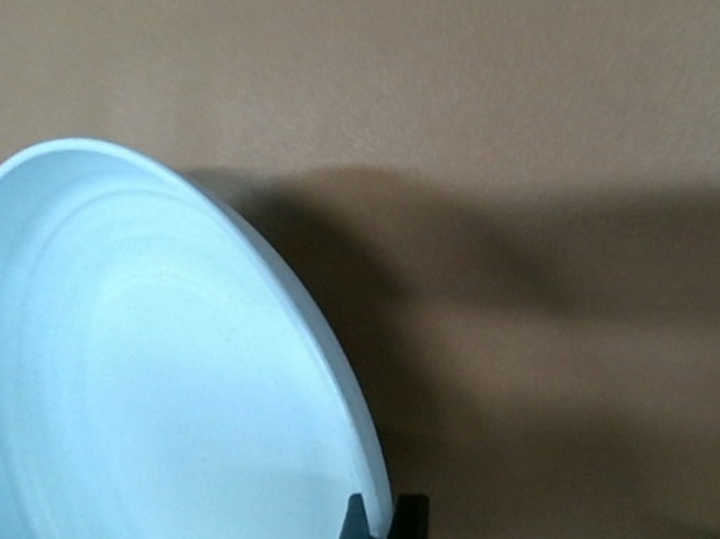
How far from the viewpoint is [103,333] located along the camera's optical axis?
0.23 meters

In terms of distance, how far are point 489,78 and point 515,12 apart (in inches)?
0.66

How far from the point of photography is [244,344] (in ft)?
0.63

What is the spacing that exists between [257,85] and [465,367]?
0.11m

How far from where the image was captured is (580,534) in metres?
0.16

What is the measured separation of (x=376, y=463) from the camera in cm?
14.1

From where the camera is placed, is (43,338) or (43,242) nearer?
(43,242)

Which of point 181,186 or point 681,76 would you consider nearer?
point 681,76

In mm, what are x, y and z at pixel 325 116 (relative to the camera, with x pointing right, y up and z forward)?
(-10, 46, 198)

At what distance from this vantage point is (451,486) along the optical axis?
184 millimetres

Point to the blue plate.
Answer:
[129, 410]

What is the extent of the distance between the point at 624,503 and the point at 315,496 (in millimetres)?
85

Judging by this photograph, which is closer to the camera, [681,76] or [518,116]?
[681,76]

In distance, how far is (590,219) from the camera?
15.1 cm

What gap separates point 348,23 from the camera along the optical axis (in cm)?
18.9

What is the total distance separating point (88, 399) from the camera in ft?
0.79

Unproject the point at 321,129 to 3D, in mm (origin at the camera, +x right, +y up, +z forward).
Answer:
(-11, 42, 199)

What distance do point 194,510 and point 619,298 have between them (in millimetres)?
154
